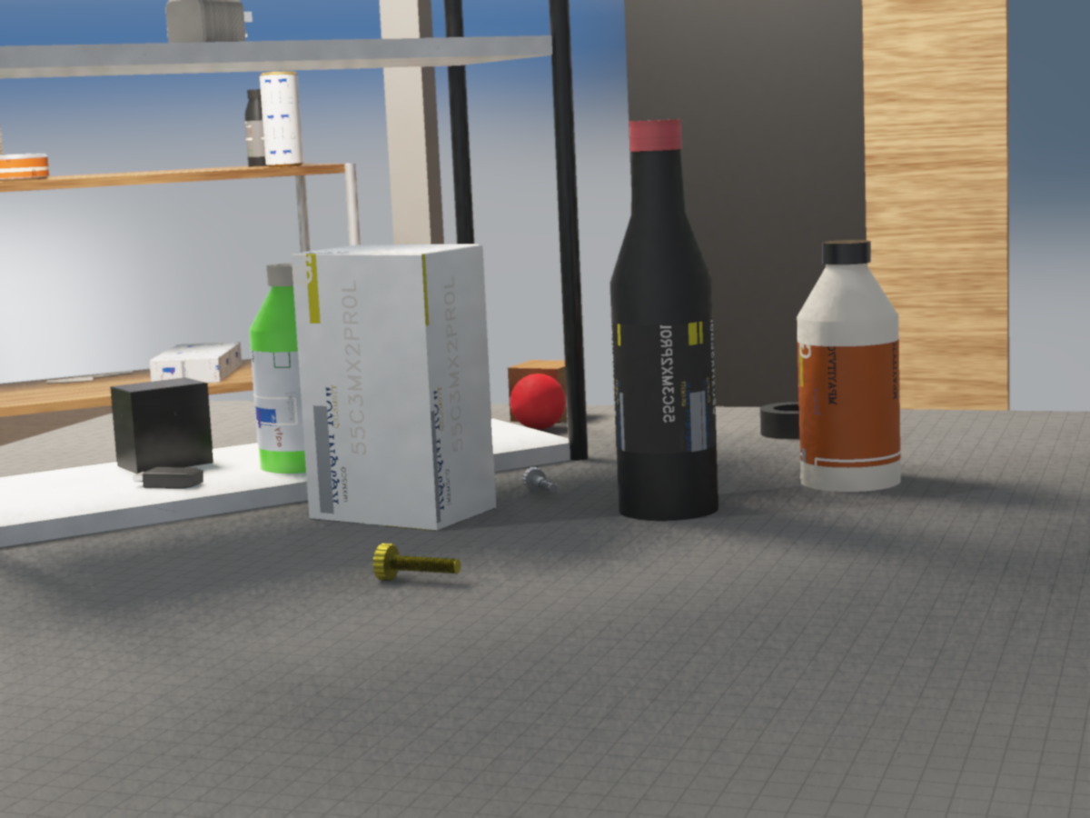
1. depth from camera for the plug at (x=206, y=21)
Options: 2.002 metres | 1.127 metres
1.127 metres
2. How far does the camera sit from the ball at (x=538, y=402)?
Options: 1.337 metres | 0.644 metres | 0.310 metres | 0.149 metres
1.337 metres
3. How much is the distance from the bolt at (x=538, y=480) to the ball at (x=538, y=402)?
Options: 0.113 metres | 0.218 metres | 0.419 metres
0.218 metres
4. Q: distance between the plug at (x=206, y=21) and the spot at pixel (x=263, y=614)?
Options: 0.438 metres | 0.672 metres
0.438 metres
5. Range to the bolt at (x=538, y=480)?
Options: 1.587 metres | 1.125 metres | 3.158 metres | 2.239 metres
1.125 metres
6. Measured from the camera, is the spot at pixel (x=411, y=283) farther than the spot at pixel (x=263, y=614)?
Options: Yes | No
Yes
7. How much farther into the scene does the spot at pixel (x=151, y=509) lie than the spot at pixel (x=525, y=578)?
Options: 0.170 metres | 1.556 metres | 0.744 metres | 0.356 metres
0.170 metres
